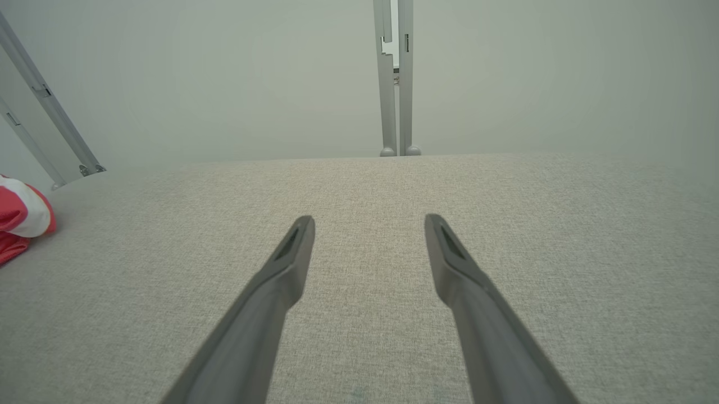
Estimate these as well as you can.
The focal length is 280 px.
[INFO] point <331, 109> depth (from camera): 72 cm
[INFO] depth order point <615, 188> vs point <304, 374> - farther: Point <615, 188>
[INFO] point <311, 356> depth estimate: 19 cm
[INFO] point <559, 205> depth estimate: 29 cm
